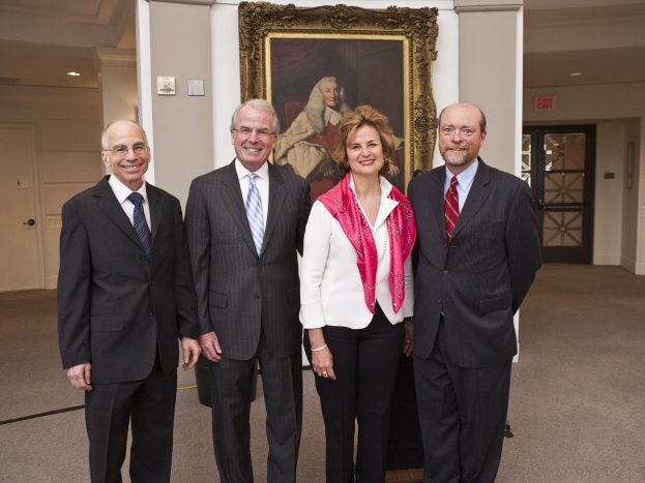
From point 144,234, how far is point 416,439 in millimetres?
1503

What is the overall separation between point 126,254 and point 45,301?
650cm

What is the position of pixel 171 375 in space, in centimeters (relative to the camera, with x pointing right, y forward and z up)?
(-57, 233, -51)

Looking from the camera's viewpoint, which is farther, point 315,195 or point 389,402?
point 315,195

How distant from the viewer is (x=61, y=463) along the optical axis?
10.6ft

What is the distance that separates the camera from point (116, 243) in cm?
211

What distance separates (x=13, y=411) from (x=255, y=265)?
8.91ft

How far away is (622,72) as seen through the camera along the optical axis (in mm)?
8637

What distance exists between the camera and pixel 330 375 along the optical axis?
237 cm

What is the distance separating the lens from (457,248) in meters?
2.28

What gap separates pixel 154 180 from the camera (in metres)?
4.12

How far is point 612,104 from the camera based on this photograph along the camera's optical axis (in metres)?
9.62

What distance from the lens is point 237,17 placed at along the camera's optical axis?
13.8 feet

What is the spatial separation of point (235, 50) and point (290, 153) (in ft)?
2.60

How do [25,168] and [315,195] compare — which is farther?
[25,168]

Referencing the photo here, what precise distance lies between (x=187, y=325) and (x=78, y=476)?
4.46ft

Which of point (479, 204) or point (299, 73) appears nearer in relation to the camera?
point (479, 204)

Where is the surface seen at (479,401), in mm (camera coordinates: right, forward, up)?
(592, 2353, -604)

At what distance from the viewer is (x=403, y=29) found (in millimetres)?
4388

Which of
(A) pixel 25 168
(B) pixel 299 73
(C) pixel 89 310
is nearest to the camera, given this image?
(C) pixel 89 310

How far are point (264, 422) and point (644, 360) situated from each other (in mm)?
3268

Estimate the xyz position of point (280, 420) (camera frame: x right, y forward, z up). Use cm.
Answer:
(-17, 244, -70)

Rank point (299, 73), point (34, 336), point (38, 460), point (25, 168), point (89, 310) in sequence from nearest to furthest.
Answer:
1. point (89, 310)
2. point (38, 460)
3. point (299, 73)
4. point (34, 336)
5. point (25, 168)
